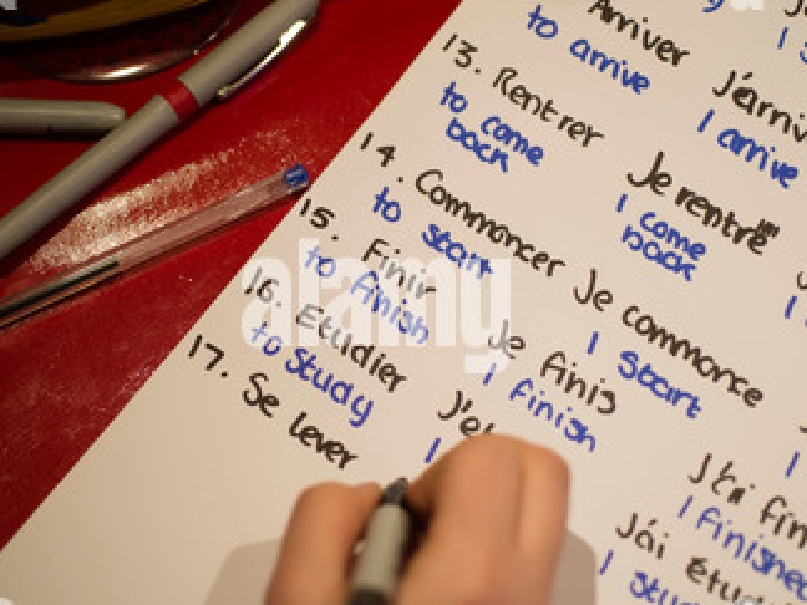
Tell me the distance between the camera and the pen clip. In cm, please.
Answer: 30.6 cm
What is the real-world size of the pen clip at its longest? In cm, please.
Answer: 3.8 cm
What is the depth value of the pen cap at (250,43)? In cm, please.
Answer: 30.1 cm
